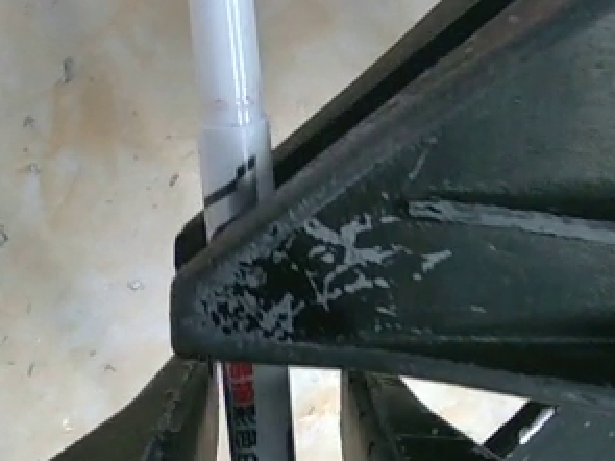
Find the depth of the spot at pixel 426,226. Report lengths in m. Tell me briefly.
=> The z-distance from the camera to the spot at pixel 426,226 is 0.10 m.
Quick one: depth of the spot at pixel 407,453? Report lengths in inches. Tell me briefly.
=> The camera is separated from the spot at pixel 407,453 by 4 in.
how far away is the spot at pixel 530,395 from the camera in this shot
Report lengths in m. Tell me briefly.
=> Measured from the camera, the spot at pixel 530,395 is 0.11 m away.
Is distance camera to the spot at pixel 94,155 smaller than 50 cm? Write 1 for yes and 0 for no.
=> 1
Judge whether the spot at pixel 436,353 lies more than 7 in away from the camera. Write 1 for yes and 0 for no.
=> 0
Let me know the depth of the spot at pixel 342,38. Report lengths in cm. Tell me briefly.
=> From where the picture was taken, the spot at pixel 342,38 is about 22 cm away.
